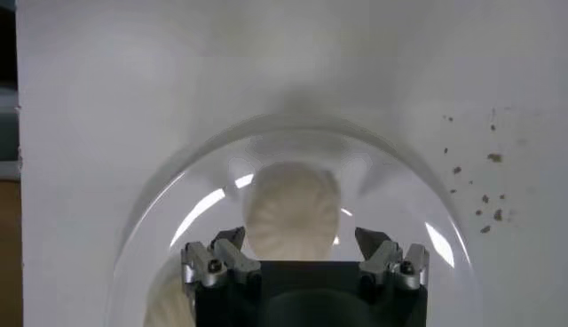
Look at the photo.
Give me the depth of the surface at x=541, y=267. (in cm) Roughly is fine. Don't use digits.
Twenty-eight centimetres.
What distance is the baozi @ x=292, y=211 from the camera at? (in cm) Roughly is fine. Don't use digits.
Twenty-six centimetres.
Range to the surface at x=300, y=170? (in cm) Roughly is fine. Don't use digits.
Twenty-six centimetres.
Need depth of the surface at x=357, y=44 from the camera. (in cm) Roughly is fine. Don't use digits.
Twenty-eight centimetres.
